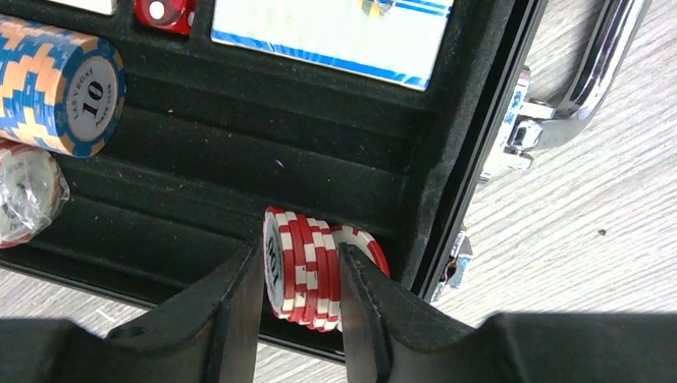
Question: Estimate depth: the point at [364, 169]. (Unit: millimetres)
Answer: Depth: 159 millimetres.

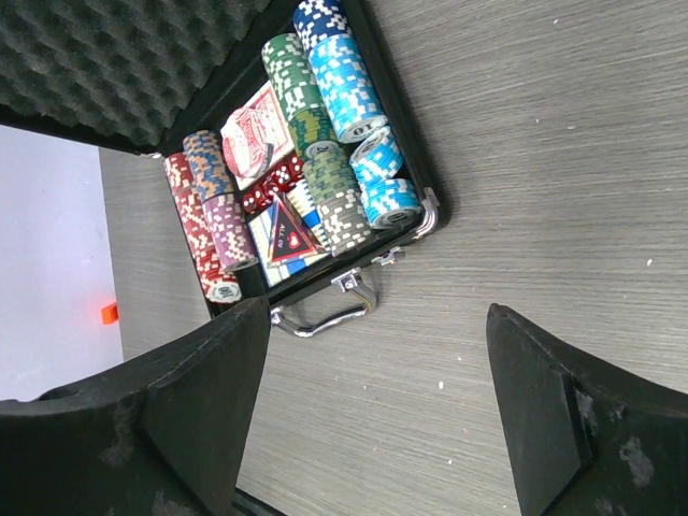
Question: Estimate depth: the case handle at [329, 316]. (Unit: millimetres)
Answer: Depth: 431 millimetres.

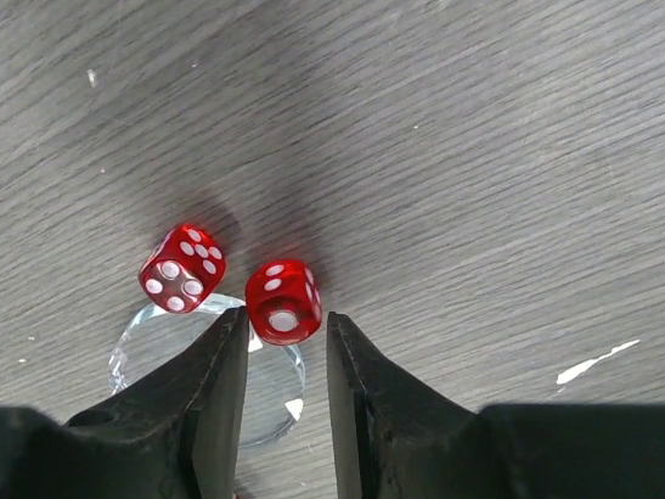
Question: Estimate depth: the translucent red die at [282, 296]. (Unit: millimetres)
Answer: Depth: 141 millimetres.

